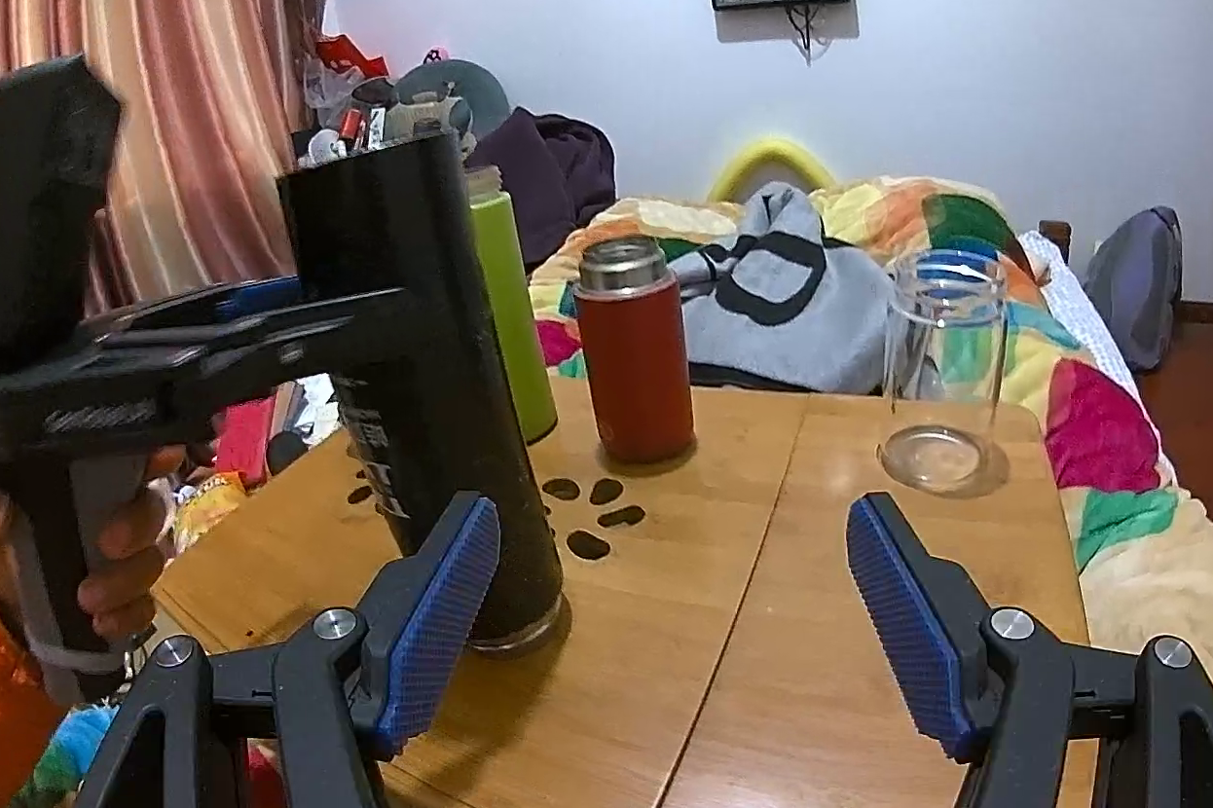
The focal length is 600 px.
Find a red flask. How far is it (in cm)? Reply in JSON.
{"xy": [635, 354], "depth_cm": 32.9}
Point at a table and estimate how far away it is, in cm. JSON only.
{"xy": [779, 680], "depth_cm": 20.7}
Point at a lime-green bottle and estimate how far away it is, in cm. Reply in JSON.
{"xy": [511, 311], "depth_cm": 36.2}
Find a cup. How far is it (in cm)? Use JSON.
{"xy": [428, 388], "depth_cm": 17.2}
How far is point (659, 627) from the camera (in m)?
0.240
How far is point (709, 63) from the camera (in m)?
1.650
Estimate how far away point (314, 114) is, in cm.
183.5
